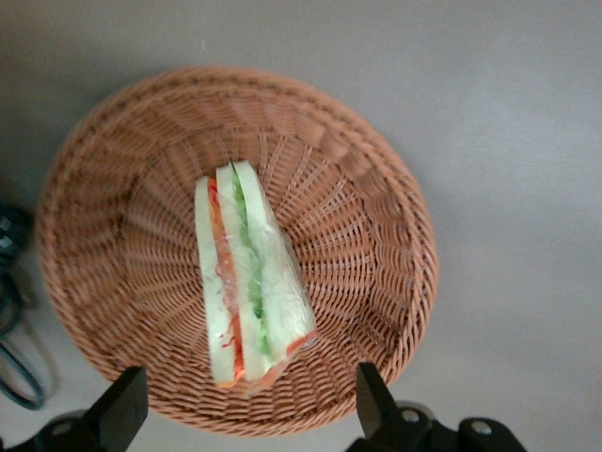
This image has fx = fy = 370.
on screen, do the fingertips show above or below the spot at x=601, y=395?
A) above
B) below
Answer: A)
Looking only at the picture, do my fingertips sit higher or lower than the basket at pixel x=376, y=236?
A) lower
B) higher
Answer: A)
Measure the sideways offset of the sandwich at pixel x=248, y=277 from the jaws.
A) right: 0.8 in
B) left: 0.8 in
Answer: B)
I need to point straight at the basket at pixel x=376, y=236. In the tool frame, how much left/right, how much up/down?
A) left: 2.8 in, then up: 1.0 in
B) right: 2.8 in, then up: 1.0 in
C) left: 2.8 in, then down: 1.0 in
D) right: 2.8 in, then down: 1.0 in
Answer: B)
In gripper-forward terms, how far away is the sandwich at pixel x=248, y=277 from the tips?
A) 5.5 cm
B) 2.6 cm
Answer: A)
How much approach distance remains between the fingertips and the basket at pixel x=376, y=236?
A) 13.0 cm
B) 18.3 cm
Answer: A)
